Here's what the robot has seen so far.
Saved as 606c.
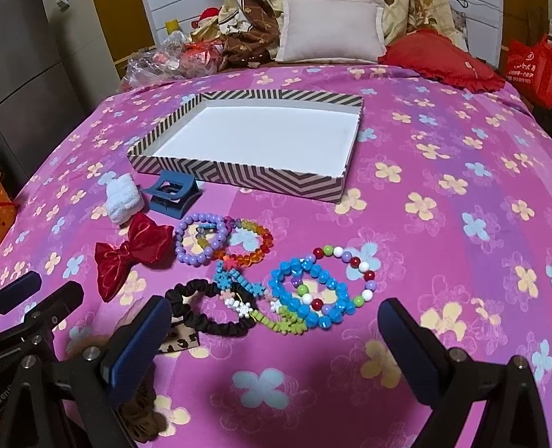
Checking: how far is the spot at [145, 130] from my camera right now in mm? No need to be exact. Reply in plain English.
Around 502 mm.
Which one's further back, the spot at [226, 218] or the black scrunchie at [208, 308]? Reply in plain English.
Looks like the spot at [226, 218].
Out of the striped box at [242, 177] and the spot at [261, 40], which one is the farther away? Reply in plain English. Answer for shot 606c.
The spot at [261, 40], by depth.
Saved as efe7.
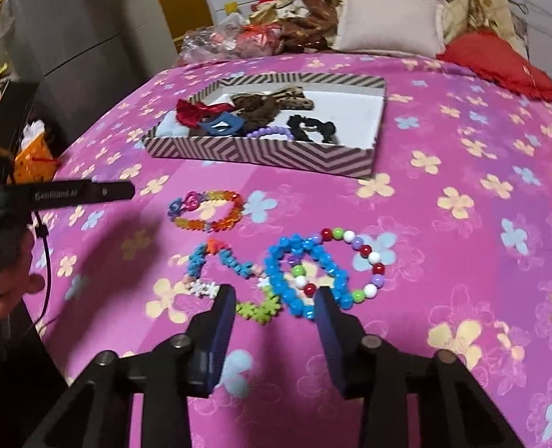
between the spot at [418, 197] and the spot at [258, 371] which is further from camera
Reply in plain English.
I'd go with the spot at [418, 197].
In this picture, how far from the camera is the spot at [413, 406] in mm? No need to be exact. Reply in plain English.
About 109 mm.
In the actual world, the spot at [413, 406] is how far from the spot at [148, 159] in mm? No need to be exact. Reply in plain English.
Close to 445 mm.
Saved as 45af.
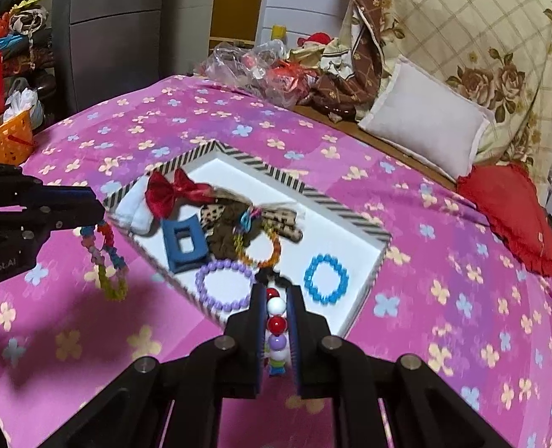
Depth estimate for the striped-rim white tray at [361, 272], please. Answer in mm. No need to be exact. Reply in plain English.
Roughly 319 mm.
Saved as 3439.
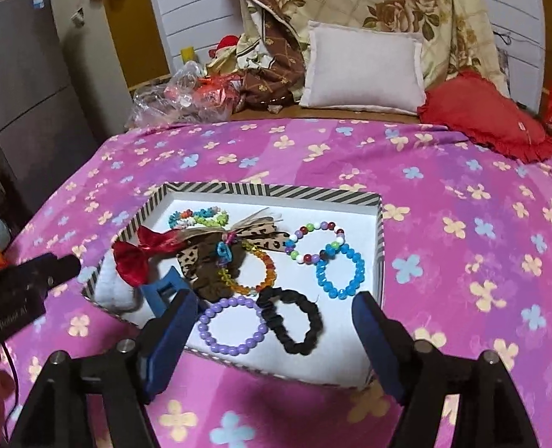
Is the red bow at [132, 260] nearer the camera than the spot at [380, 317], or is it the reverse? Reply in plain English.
The nearer one is the spot at [380, 317].
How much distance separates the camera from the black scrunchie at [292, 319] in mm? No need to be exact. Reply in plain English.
Its depth is about 237 mm.
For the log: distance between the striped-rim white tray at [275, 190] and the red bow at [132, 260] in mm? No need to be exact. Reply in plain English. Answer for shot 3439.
I get 205 mm.
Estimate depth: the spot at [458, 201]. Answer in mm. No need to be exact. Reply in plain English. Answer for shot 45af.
The depth is 500 mm.
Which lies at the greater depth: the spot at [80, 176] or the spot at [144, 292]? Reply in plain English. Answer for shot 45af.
Farther: the spot at [80, 176]
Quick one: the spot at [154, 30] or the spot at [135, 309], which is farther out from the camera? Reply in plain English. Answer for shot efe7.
The spot at [154, 30] is farther.
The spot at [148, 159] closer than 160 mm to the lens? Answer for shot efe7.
no
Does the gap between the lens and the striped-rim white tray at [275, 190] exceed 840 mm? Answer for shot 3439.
no
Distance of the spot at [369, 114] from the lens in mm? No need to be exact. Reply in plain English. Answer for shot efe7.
The depth is 326 mm.
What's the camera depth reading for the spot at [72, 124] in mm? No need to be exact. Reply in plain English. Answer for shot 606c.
The spot at [72, 124] sits about 1059 mm away.
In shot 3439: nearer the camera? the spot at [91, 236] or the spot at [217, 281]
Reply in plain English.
The spot at [217, 281], it seems.
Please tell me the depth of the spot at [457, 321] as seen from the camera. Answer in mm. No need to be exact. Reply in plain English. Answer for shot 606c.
That's 166 mm.
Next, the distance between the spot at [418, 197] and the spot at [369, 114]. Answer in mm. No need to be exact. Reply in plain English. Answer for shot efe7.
That's roughly 171 mm.
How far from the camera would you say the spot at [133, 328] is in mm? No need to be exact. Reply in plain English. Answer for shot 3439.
It's roughly 247 mm from the lens.
